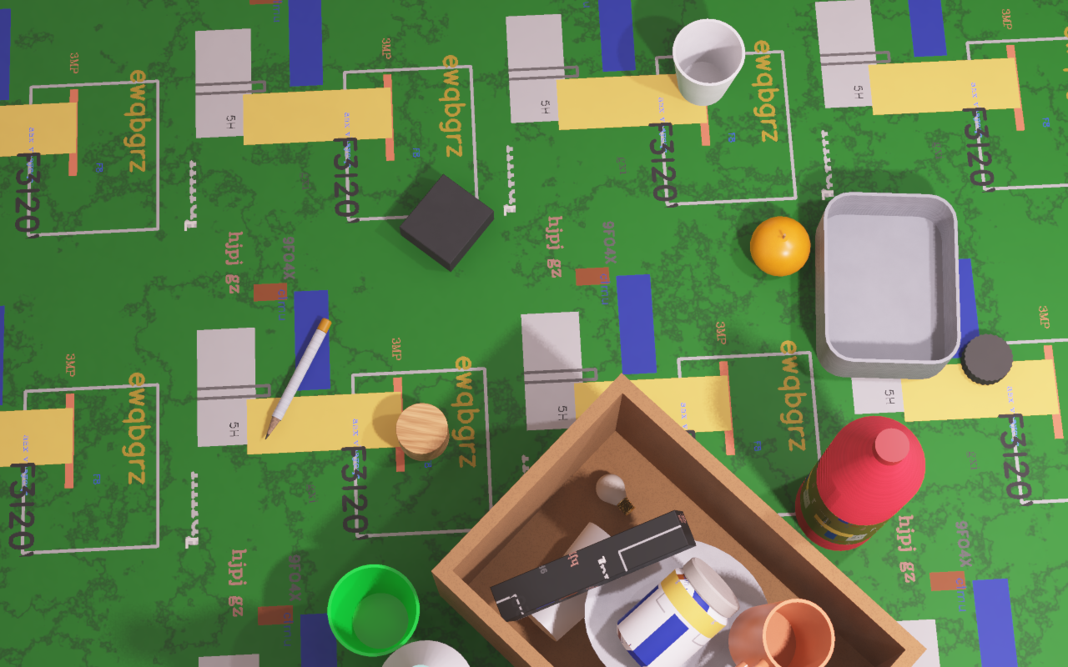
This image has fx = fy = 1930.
**Question:** Depth to the bin seen at (887, 286), please.
**Answer:** 6.7 feet

**Question:** Find the distance between the box seen at (446, 223) and the cup seen at (707, 60).
**Answer:** 1.1 feet

**Question:** So is the box seen at (446, 223) further from the camera than 10 feet, would you say? (Y/N)
**Answer:** N

**Question:** At what distance from the camera does the cup seen at (707, 60) appear?
**Answer:** 6.9 feet

